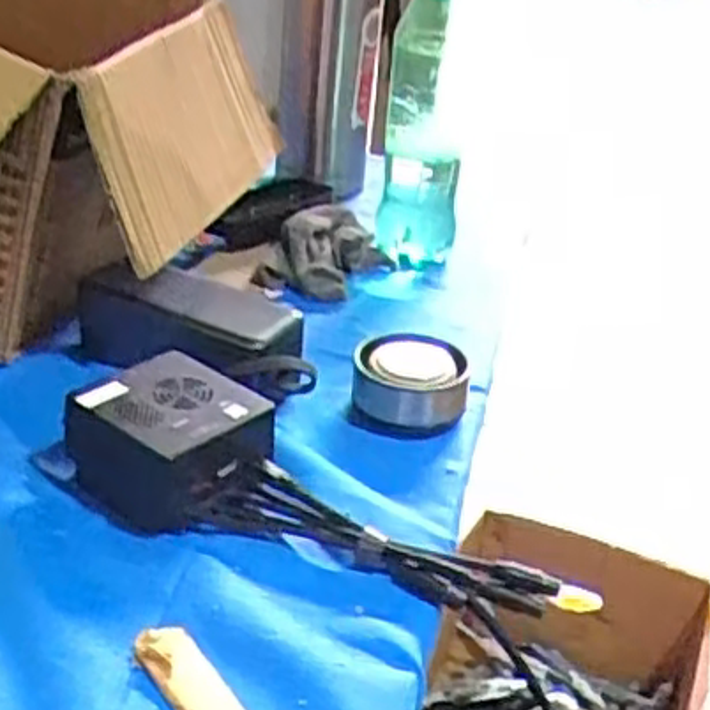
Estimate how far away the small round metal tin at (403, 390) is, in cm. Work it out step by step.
Opposite edges: (351, 384), (469, 384)
Actual size: about 6.8 cm
Apparent size = 469 - 351 = 118 px
Focal length: about 1070 px
Distance = focal length * actual size / apparent size = 1070 * 6.8 / 118 = 61.7 cm
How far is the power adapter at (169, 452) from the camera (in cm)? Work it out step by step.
Opposite edges: (63, 442), (273, 442)
Actual size: about 10.5 cm
Apparent size = 273 - 63 = 210 px
Distance = focal length * actual size / apparent size = 1070 * 10.5 / 210 = 53.5 cm
